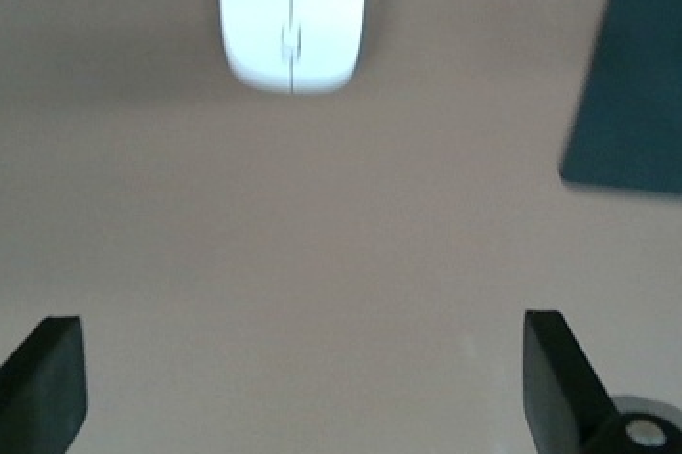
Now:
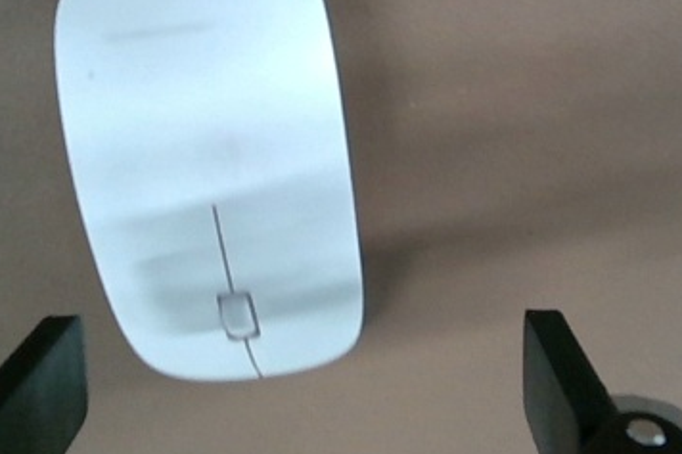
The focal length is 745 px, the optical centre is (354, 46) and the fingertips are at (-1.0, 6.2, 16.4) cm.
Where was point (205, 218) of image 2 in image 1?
out of view
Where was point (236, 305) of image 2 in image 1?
[291, 36]
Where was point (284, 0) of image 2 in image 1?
out of view
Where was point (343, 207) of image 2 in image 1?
out of view
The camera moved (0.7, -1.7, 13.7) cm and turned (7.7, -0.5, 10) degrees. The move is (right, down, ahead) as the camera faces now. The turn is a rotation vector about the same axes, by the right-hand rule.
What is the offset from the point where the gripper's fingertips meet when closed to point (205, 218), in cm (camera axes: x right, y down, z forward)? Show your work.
Match in image 1: out of view, so can't triangulate
Estimated depth ≈ 16.4 cm
Right of the camera = (x - centre x) · depth / focal length = (205 - 354) · 16.4 / 745 = -3.3 cm
Down from the camera = (y - centre y) · depth / focal length = (218 - 46) · 16.4 / 745 = 3.8 cm
From the fingertips = (right, down, depth) - fingertips = (-3.3, 3.8, 16.4) - (-1.0, 6.2, 16.4) = (-2.3, -2.4, 0.0) cm
Would the fingertips close on that exact spot? no
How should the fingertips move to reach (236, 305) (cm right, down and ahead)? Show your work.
Match in image 1: (291, 36)
Lens distortion: small
Without the rotation = (291, 36) rotated by (-7.7, 0.5, -10) degrees = (305, 147)
Parallax in y = 147 - 305 = -158 px
Pixels from centre = 147 - 46 = 101 px
Depth = (focal length · move down - pixels from centre · move ahead) / parallax = (745 · (-1.7) - 101 · 13.7) / (-158) = (-1266.5 - 1383.7) / (-158) = -2650.2 / (-158) = 16.8 cm
Right of the camera = (x - centre x) · depth / focal length = (236 - 354) · 16.8 / 745 = -2.7 cm
Down from the camera = (y - centre y) · depth / focal length = (305 - 46) · 16.8 / 745 = 5.8 cm
From the fingertips = (right, down, depth) - fingertips = (-2.7, 5.8, 16.8) - (-1.0, 6.2, 16.4) = (-1.7, -0.4, 0.4) cm
Would the fingertips close on that exact spot? yes
